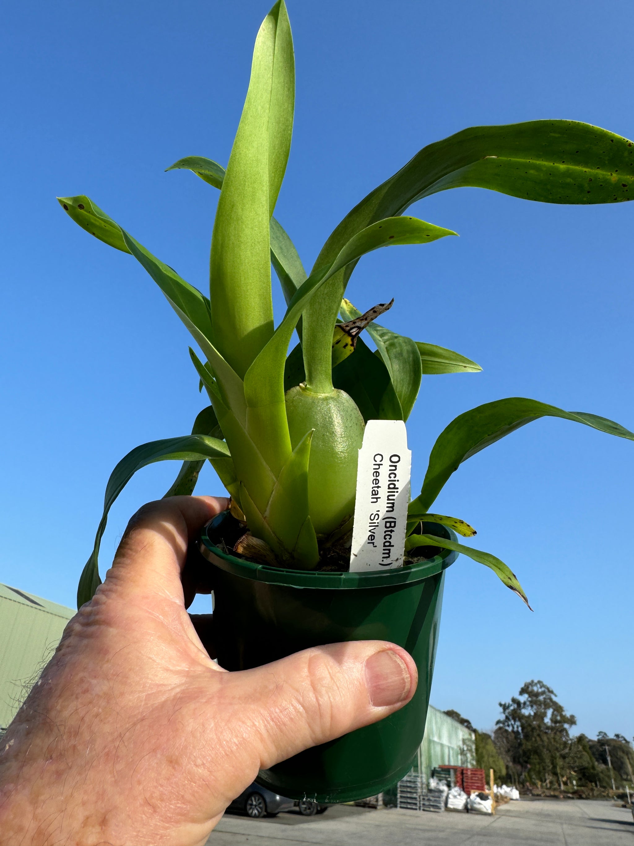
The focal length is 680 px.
Input: From where this photo was taken, how far away is the plant label at (380, 497)?
A. 17.4 centimetres
B. 27.4 centimetres
C. 11.0 centimetres
Output: B
Input: Quick one: depth of the green pseudobulb?
A. 28.0 centimetres
B. 19.5 centimetres
C. 57.8 centimetres
D. 40.2 centimetres
Output: A
Input: Could you work out the distance between the pot rim at (325, 577) and the green plastic pot at (321, 619)?
Output: 2.1 centimetres.
Input: How much distance separates the camera from the green plastic pot?
A. 13.1 centimetres
B. 26.5 centimetres
Output: B
